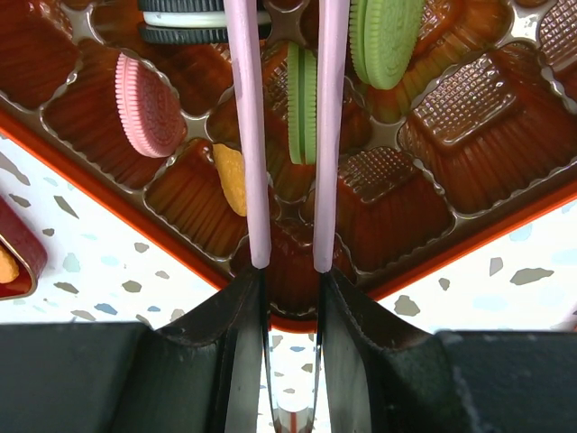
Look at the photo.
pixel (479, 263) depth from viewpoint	19.1cm
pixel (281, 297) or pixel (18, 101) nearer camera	Pixel (18, 101)
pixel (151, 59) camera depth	11.5cm
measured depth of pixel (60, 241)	23.5cm
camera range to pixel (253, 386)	9.8cm
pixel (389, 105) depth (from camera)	11.1cm
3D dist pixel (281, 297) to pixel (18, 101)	12.3cm
